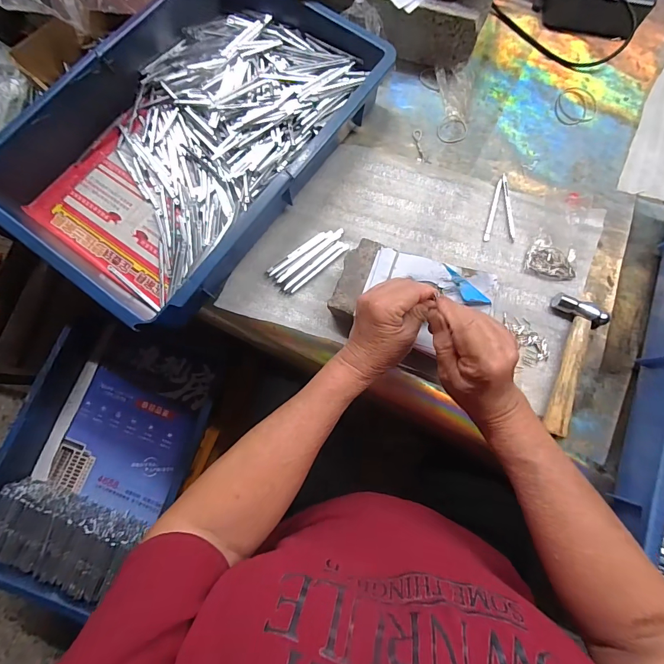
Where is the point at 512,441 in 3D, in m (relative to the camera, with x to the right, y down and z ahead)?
(0.149, 0.089, 0.303)

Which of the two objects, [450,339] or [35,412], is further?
[35,412]

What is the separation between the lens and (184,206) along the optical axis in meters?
0.444

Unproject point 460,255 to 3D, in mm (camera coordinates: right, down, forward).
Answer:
(158, -95, 437)

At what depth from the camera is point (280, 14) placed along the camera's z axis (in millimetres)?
448

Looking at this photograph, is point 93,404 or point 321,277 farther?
point 93,404

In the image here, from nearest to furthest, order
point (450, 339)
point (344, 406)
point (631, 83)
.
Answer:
point (450, 339)
point (344, 406)
point (631, 83)

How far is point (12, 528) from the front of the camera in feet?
1.968

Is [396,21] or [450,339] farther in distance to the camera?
[396,21]

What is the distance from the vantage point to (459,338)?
0.278 metres

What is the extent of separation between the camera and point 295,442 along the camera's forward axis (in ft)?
1.052

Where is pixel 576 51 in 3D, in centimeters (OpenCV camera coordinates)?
(34.5, -39.5, 47.2)

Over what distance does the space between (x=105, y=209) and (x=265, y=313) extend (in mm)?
240

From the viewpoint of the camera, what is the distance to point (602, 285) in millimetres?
425

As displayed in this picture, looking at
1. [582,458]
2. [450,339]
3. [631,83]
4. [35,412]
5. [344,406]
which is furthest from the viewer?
[35,412]

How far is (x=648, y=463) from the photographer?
340 millimetres

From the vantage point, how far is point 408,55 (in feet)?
1.535

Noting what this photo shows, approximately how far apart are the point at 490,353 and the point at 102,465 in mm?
678

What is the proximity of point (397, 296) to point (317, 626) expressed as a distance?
8.93 inches

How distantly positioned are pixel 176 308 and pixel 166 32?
37.3cm

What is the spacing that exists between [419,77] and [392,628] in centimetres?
58.8

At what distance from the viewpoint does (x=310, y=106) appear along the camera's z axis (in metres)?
0.431

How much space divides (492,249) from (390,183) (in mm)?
152
